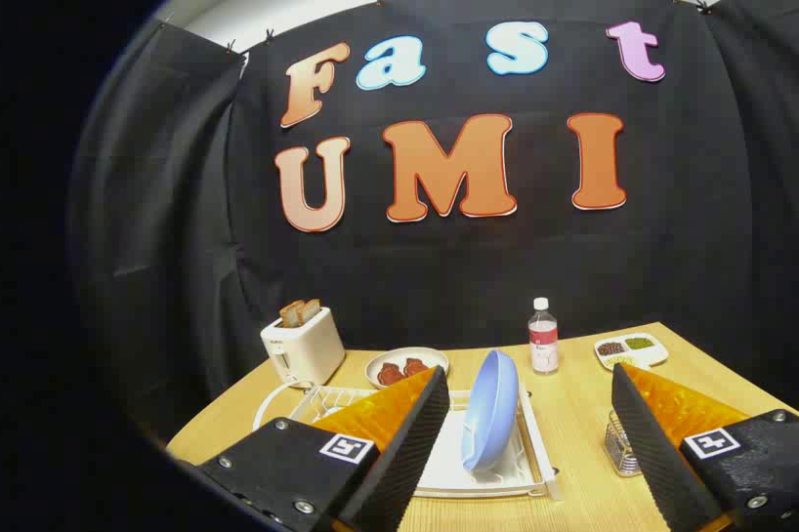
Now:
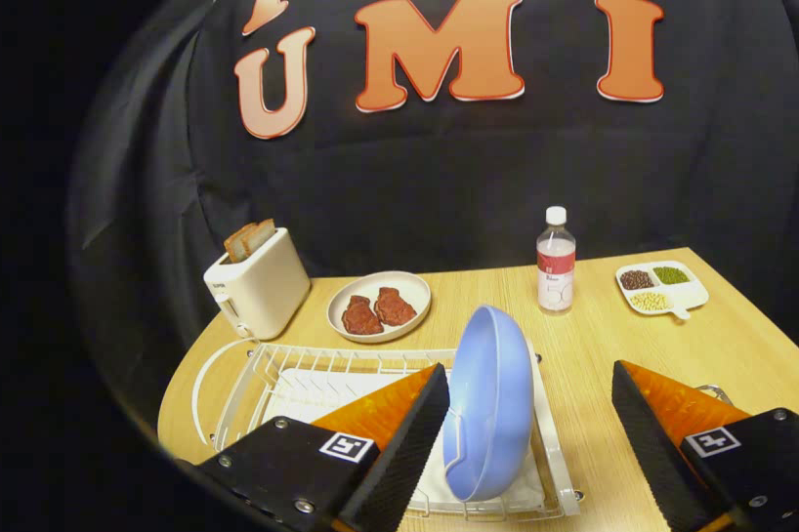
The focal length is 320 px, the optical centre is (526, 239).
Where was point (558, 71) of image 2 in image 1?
[541, 187]
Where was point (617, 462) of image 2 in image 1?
[592, 467]
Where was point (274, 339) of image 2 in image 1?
[323, 386]
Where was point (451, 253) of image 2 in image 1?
[462, 335]
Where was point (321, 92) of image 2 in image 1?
[356, 199]
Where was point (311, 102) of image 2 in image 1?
[347, 206]
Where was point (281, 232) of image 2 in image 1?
[325, 311]
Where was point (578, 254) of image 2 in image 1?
[561, 331]
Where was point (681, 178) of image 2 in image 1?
[646, 265]
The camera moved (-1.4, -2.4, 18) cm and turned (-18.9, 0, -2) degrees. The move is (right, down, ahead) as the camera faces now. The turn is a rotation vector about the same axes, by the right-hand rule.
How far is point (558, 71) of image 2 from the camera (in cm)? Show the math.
Same point in image 1: (541, 187)
Lens distortion: too large to triangulate
Estimated depth ~ 53.9 cm
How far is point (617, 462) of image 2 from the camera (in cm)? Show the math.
Same point in image 1: (592, 467)
Lens distortion: too large to triangulate
Estimated depth ~ 24.0 cm
